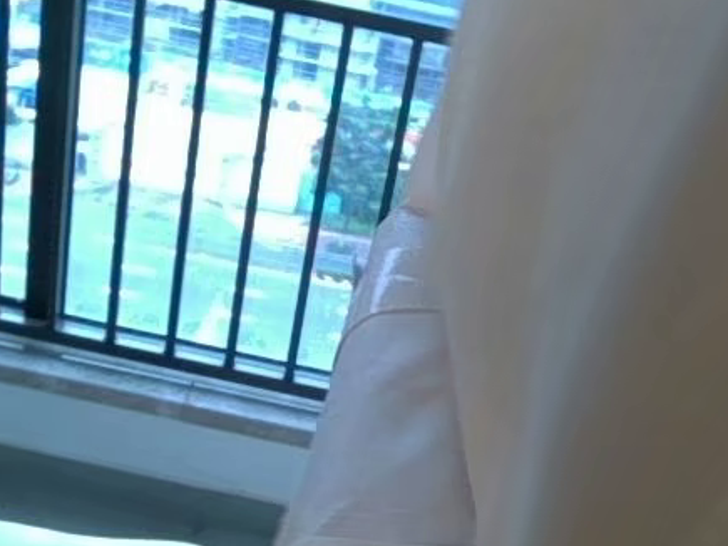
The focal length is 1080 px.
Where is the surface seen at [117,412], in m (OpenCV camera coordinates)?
(-0.504, 0.288, 2.196)

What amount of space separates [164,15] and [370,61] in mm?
386

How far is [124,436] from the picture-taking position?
2.22m

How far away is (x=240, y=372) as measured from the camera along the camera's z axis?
227.9 centimetres

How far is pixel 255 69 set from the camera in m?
1.99

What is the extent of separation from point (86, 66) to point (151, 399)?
0.67m

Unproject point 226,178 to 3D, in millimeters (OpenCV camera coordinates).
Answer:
(-266, -182, 2098)

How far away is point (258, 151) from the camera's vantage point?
206.4 centimetres

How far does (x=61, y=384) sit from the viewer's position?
217.9 centimetres

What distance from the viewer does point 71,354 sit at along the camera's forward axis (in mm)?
2260

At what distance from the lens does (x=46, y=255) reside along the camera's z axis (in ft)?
7.26

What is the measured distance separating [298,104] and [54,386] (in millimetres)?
765

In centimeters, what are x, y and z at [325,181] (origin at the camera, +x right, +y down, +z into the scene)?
(-7.3, -17.3, 207.4)

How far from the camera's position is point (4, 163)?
7.039ft

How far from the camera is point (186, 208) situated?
214.0 cm
